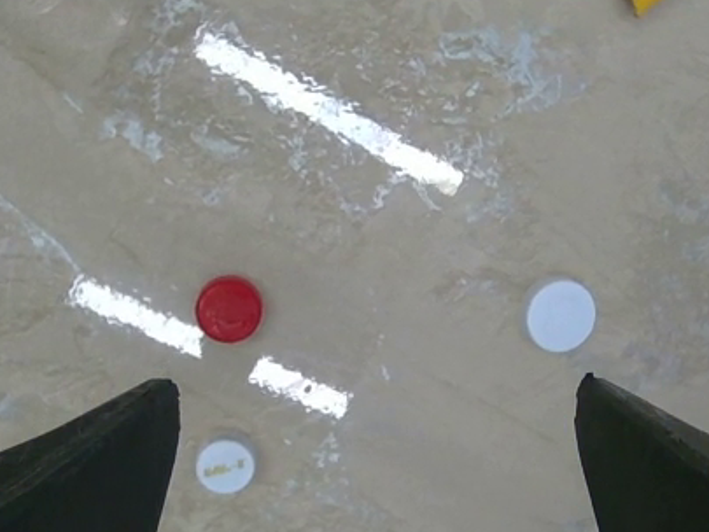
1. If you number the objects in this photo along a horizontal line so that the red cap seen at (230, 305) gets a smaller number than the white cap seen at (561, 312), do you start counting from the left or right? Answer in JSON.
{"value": "left"}
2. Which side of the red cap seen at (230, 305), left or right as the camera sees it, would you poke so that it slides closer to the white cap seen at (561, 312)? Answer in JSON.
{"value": "left"}
